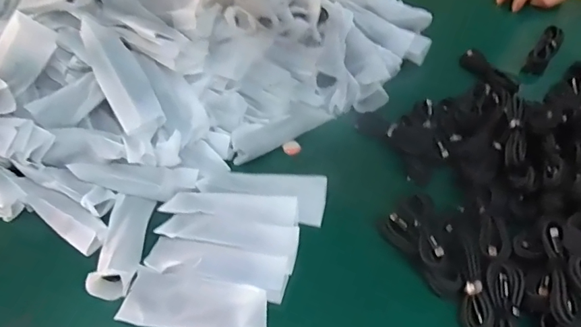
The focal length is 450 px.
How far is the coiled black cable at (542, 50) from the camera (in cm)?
73.3
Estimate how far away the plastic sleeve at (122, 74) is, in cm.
54.9
